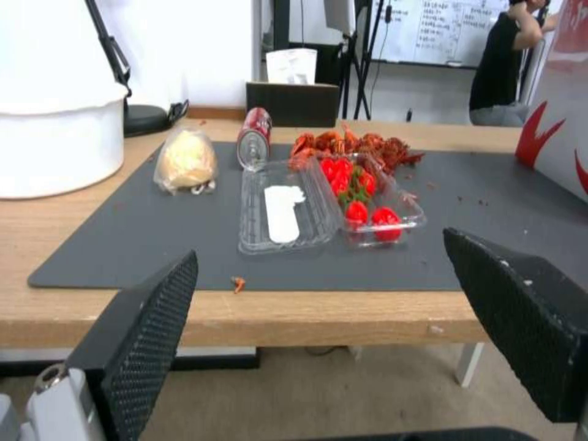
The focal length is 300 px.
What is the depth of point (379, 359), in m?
1.237
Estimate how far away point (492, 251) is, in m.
0.093
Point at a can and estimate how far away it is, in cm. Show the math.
Location: (256, 130)
Edges: (238, 137), (270, 140)
Apparent span = √((270 - 238)² + (140 - 137)²) = 32 px
Real span ≈ 5.2 cm
Distance = focal length · real span / apparent span = 300 · 5.2 / 32 = 48.8 cm
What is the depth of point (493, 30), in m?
2.158
